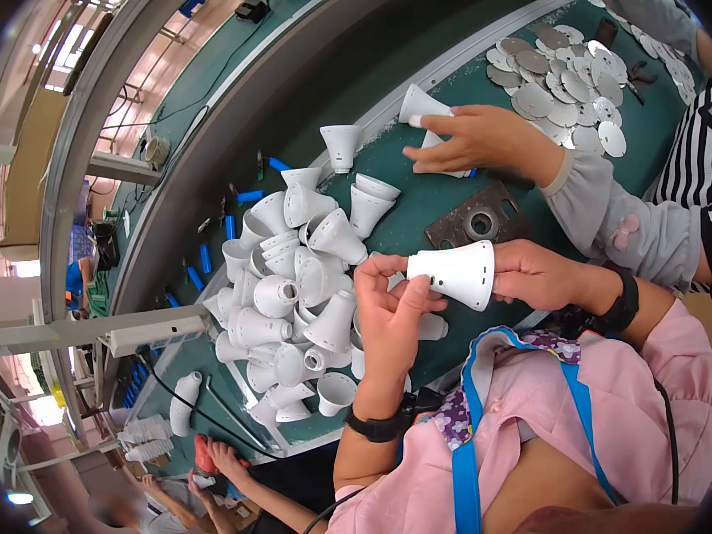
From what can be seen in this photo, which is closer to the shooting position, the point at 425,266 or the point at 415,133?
the point at 425,266

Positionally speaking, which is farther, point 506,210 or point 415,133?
point 415,133

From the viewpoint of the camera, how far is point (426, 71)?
0.364m

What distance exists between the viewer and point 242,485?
1.545 ft

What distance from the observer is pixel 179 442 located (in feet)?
2.345

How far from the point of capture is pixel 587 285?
0.178 m

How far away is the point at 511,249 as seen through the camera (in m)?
0.203

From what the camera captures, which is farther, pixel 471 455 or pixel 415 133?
pixel 415 133

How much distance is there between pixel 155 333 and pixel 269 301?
0.271m

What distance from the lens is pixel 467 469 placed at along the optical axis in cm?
15.6

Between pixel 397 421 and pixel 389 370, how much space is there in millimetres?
79

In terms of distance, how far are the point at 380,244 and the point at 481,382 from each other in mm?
244

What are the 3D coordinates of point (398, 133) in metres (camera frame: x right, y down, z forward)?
(0.065, -0.208, 0.390)

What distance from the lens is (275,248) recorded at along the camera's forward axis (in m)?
0.405

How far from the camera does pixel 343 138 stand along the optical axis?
37.3 centimetres

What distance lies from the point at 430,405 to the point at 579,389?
0.530 ft

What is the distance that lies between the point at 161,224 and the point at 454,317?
2.216 ft

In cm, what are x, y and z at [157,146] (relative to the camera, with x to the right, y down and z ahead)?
(-59.9, -36.1, 60.4)

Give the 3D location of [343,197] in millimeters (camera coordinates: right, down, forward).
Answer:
(-21, -112, 431)

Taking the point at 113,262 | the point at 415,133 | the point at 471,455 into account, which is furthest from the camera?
the point at 113,262

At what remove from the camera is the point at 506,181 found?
1.064ft

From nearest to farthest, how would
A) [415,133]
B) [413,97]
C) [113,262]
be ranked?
[413,97]
[415,133]
[113,262]

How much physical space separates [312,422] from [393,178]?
0.457 m
